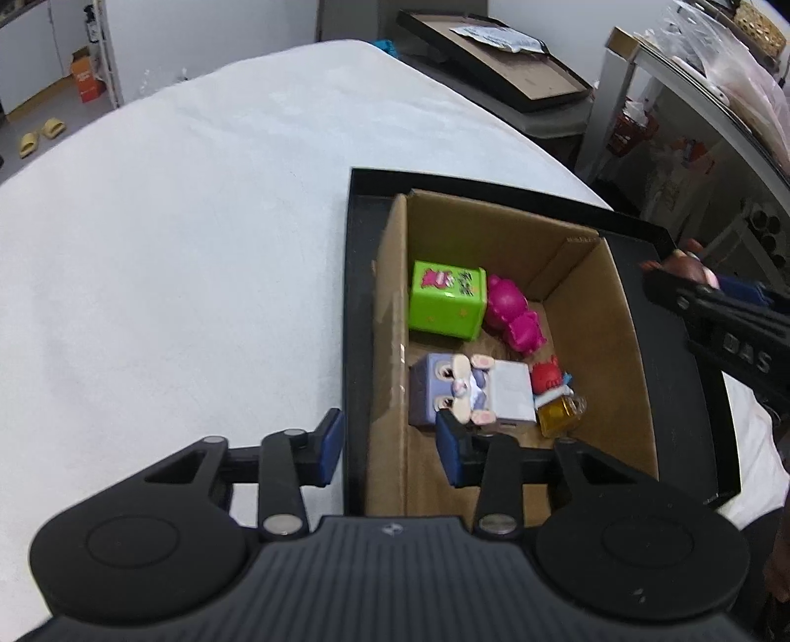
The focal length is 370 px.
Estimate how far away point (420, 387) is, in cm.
22.3
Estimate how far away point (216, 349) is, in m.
0.24
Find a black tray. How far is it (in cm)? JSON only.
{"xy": [690, 404], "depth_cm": 29.4}
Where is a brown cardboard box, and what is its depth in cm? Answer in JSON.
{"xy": [563, 268], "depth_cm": 26.1}
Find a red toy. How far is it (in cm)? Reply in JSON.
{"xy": [547, 375], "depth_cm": 24.9}
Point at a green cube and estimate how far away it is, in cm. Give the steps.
Location: (448, 295)
Edge pixels: (444, 334), (452, 266)
Size in the image = √((452 - 444)² + (334 - 266)²) = 68 px
Actual size ≈ 4.6 cm
Depth = focal length · actual size / size in the image = 370 · 4.6 / 68 = 25.0 cm
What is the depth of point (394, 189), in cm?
33.1
